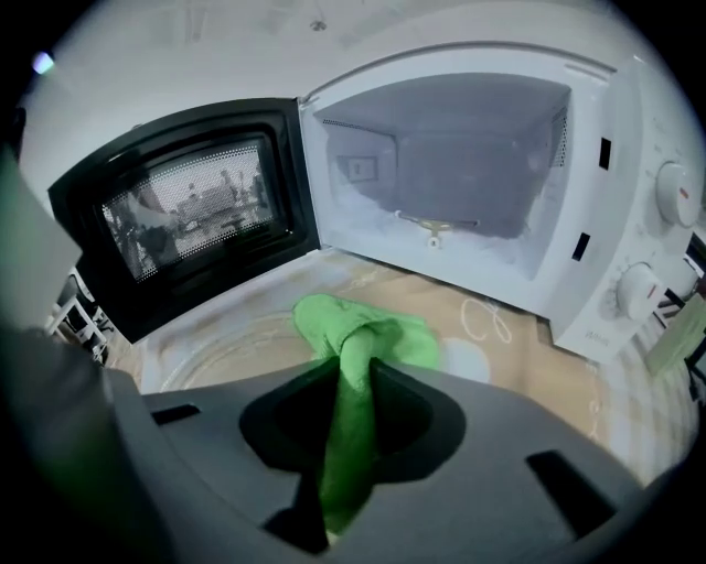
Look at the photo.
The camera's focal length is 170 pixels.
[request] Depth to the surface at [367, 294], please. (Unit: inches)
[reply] That's 7.7 inches.
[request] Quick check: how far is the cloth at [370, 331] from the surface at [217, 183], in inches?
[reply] Approximately 9.4 inches.
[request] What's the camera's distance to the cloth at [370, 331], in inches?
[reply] 4.3 inches from the camera.
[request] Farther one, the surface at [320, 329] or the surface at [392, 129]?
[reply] Farther: the surface at [392, 129]
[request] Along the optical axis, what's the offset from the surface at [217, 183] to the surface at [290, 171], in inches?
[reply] Around 1.7 inches deeper.
